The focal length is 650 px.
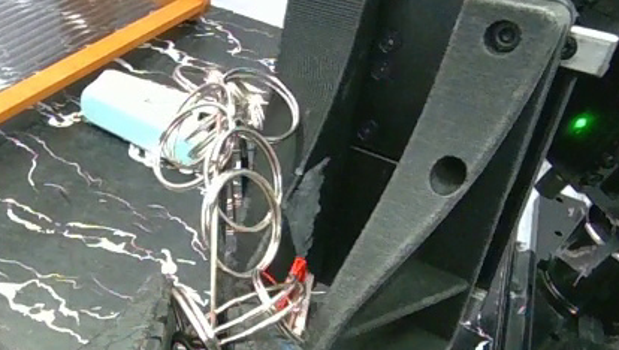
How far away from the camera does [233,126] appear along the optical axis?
139 millimetres

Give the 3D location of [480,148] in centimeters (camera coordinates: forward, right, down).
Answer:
(15.3, 3.8, -0.6)

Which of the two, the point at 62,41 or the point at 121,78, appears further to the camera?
the point at 62,41

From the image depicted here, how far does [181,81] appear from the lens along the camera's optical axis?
1.775 ft

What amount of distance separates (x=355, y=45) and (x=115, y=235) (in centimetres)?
27.8

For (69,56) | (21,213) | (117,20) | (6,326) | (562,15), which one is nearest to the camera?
(562,15)

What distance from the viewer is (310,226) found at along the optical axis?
17.5 centimetres

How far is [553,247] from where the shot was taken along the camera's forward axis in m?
0.475

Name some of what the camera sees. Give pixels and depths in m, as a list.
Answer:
- pale white-blue clip (130,108): 0.459 m

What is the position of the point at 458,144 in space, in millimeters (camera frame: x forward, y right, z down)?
(155, 33, -7)

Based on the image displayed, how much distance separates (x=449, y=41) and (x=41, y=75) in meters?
0.384

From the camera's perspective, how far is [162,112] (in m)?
0.462

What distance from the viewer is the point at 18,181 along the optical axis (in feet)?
1.358

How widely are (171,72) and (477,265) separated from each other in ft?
1.379

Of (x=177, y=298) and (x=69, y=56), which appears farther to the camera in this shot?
(x=69, y=56)

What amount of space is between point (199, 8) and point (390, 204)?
1.619 feet

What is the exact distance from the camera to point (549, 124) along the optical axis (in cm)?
18.0

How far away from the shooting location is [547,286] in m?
0.442
